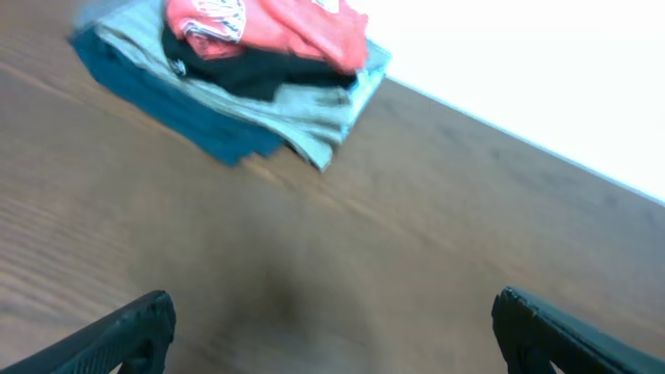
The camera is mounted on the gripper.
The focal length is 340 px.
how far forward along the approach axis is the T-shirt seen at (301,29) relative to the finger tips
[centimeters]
31.3

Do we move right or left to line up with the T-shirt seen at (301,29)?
left

